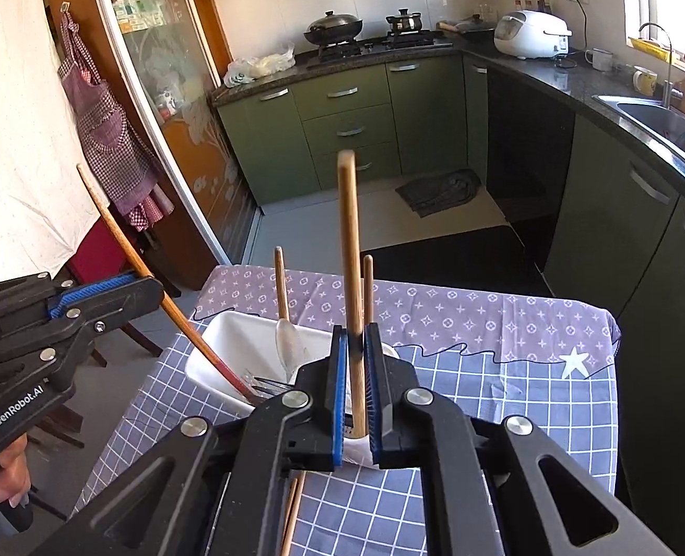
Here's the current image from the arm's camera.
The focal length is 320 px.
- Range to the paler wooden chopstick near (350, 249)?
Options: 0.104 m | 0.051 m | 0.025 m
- 0.104 m
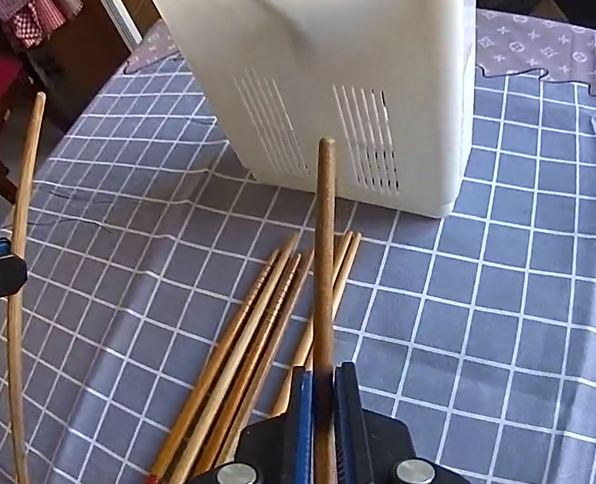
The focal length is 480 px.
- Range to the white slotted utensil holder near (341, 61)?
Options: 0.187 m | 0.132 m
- 0.187 m
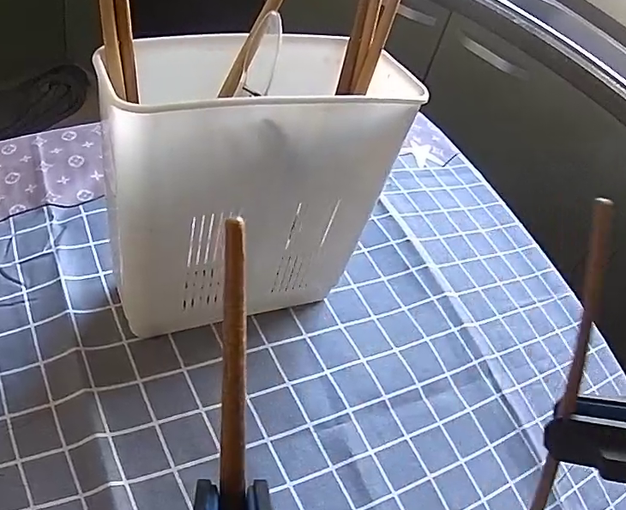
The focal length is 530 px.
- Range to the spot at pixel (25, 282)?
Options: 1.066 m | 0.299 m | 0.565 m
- 0.299 m
